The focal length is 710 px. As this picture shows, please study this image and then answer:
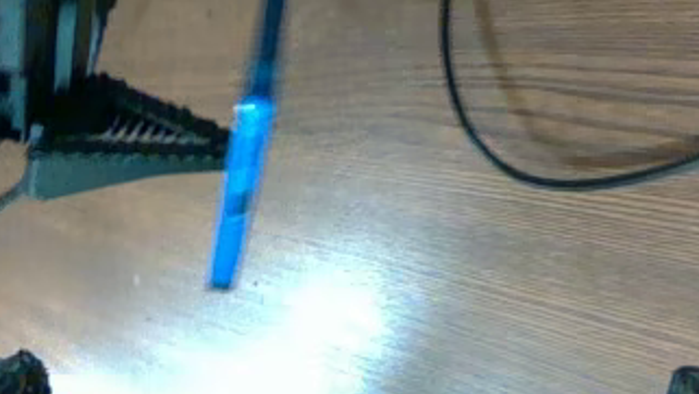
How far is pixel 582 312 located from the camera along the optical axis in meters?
0.29

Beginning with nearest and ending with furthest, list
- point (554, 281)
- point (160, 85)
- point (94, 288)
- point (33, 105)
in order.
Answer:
1. point (33, 105)
2. point (554, 281)
3. point (160, 85)
4. point (94, 288)

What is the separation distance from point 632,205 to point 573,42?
2.68 inches

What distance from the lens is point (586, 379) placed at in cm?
29.9

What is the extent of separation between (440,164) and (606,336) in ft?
0.34

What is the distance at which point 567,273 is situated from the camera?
0.30 meters

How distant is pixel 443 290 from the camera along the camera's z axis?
342mm

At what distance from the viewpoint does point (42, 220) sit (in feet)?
2.09

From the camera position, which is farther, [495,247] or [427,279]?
[427,279]

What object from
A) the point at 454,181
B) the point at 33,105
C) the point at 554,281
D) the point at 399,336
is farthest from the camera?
the point at 399,336

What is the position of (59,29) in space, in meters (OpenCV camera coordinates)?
(-0.105, -0.061, 0.253)

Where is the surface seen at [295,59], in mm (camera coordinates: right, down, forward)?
(-30, -76, 386)

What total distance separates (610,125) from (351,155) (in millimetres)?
140

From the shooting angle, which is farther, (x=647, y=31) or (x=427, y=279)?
(x=427, y=279)

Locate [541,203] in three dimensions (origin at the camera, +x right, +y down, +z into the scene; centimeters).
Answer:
(8.1, 0.2, 29.9)

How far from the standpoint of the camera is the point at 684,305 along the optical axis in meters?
0.27

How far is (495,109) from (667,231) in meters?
0.09

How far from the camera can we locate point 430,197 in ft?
1.11

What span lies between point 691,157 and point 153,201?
367 millimetres

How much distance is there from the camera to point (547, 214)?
298 millimetres

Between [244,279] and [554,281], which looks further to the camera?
[244,279]

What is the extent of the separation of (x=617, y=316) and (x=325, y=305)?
0.17 meters

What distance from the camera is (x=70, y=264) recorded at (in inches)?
24.07
